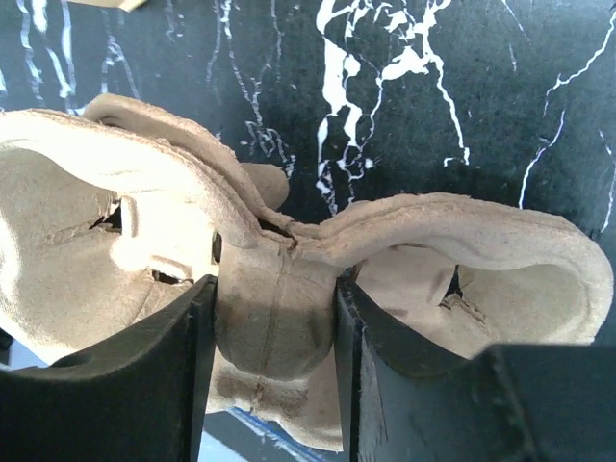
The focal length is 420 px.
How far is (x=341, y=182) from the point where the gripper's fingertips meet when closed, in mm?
77

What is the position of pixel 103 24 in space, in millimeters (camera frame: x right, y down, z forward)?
(-122, -123, 245)

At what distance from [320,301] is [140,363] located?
6.8cm

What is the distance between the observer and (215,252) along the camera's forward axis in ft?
0.506

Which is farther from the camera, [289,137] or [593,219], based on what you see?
[289,137]

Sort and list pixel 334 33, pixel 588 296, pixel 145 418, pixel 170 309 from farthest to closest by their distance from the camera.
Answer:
pixel 334 33
pixel 588 296
pixel 170 309
pixel 145 418

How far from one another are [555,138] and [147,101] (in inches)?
8.51

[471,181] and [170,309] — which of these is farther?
[471,181]

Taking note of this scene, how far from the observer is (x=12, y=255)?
13.1 centimetres

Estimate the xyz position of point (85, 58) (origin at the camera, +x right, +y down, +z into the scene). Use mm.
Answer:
(-144, -112, 265)

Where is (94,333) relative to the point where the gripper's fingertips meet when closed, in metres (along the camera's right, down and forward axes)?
(-0.066, 0.018, 0.000)

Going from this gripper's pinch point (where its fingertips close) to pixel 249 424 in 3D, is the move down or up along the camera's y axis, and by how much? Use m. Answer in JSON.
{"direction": "down", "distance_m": 0.135}

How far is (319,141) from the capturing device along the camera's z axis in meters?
0.204

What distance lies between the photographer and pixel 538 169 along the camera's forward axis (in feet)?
0.531

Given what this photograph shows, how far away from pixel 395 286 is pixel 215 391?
76 millimetres

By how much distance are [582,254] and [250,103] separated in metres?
0.161

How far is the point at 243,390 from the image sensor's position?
141 millimetres

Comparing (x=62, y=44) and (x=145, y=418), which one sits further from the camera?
(x=62, y=44)

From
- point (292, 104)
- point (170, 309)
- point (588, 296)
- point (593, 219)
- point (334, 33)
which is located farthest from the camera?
point (292, 104)

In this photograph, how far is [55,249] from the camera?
14.4 cm

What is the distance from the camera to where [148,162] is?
11.2cm

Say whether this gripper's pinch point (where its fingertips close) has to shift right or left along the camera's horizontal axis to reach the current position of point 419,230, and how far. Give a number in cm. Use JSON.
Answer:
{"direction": "right", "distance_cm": 4.5}

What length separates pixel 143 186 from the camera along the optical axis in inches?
4.64

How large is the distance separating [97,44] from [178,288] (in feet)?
0.597

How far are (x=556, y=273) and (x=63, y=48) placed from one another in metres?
0.310

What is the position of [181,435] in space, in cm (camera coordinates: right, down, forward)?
(-3.0, 4.8, 9.7)

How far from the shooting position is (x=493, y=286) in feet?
0.527
